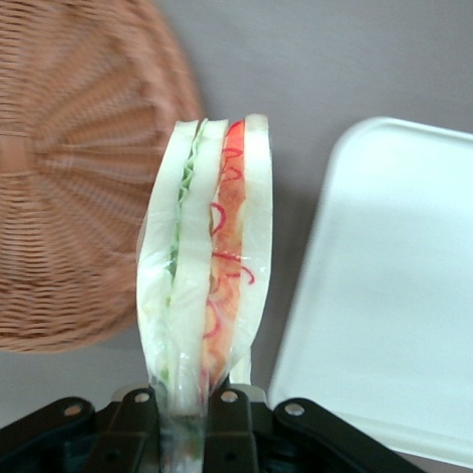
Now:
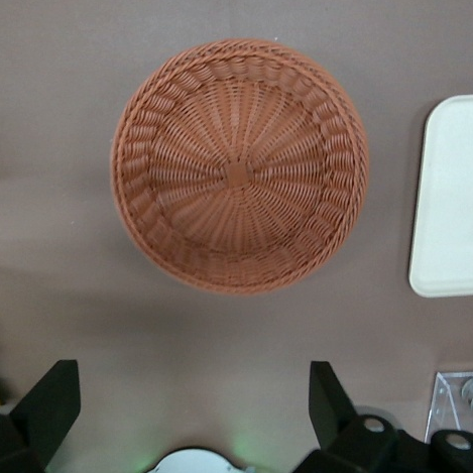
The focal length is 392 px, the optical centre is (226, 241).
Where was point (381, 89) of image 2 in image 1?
[273, 77]
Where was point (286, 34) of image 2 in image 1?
out of view
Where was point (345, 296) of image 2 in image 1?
hidden
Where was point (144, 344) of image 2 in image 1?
out of view
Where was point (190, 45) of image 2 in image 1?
out of view
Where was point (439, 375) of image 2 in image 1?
out of view
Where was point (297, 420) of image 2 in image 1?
out of view
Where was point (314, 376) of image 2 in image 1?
on the gripper
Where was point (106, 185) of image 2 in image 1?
out of view
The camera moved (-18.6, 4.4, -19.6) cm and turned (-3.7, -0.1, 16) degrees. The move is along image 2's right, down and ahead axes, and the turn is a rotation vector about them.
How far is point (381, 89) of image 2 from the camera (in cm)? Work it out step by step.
Same point in image 1: (273, 77)
Lens distortion: small
With the camera's turn undone = (273, 77) rotated by (3.7, 0.1, -16) degrees = (223, 40)
Parallax in x = 223 - 381 = -158 px
Pixels from centre = 223 - 226 = -3 px
Depth = (focal length · move right - pixels from centre · move ahead) / parallax = (392 · (-18.6) - (-3) · (-19.6)) / (-158) = (-7291.2 - 58.8) / (-158) = -7350 / (-158) = 46.5 cm
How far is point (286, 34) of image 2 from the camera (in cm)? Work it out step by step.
Same point in image 1: out of view, so can't triangulate
Depth by eye ≈ 44.1 cm
